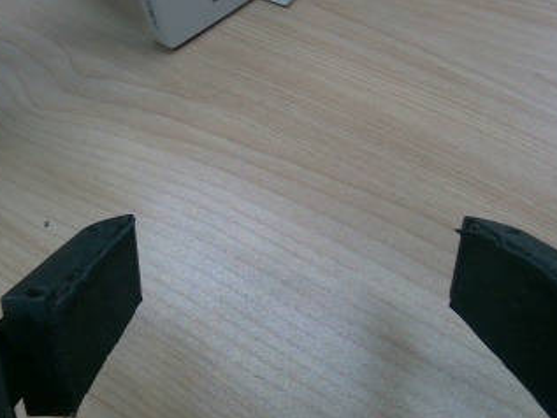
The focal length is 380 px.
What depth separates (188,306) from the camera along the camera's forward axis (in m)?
0.127

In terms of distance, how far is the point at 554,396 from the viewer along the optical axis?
65mm

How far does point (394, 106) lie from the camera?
0.171 meters

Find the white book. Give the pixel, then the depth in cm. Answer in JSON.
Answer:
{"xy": [180, 20], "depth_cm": 18.1}

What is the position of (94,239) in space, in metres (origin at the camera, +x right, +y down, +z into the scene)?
(-0.038, 0.006, 0.077)

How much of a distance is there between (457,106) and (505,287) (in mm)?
120

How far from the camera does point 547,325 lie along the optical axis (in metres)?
0.066

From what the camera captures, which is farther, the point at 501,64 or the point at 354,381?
the point at 501,64

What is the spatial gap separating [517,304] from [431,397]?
58 millimetres

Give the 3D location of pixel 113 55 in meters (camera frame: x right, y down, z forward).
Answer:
(-0.082, -0.076, 0.185)

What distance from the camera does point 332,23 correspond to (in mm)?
198

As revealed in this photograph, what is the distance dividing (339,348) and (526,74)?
156 millimetres

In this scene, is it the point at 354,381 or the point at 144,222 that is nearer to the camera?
the point at 354,381

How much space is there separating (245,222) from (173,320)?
43 millimetres

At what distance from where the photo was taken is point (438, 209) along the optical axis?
0.146m

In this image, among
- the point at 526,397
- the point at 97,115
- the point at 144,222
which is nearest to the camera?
the point at 526,397

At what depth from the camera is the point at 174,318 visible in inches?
4.91

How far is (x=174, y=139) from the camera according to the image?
6.30 inches
